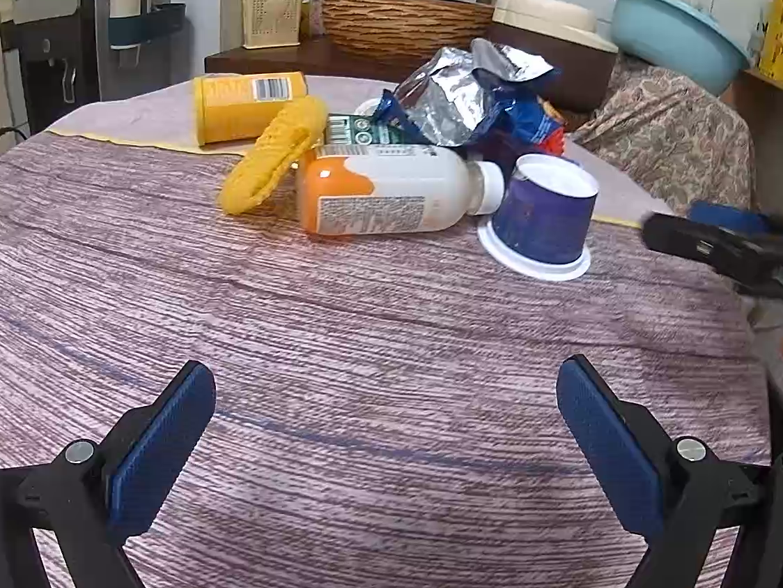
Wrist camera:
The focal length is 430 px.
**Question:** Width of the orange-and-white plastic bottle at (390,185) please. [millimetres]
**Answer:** 57 millimetres

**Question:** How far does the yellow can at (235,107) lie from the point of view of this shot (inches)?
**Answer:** 14.5 inches

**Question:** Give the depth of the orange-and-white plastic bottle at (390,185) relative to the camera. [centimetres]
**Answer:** 26.3 centimetres

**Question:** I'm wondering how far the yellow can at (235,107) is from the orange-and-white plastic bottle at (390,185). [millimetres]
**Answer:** 199 millimetres

